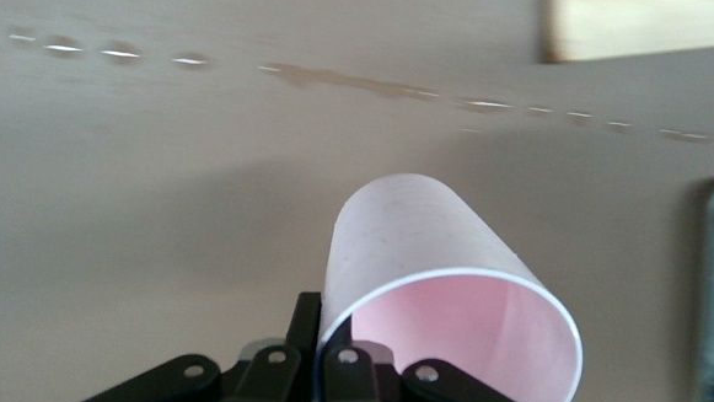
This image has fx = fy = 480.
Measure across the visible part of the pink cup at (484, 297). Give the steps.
Actual size ≈ 7.9 cm
Opposite edges: (331, 252), (574, 324)
Size in the image = √((574 − 331)² + (324 − 252)²) = 253 px
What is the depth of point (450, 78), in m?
0.32
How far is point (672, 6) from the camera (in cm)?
31.0
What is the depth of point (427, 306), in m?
0.20
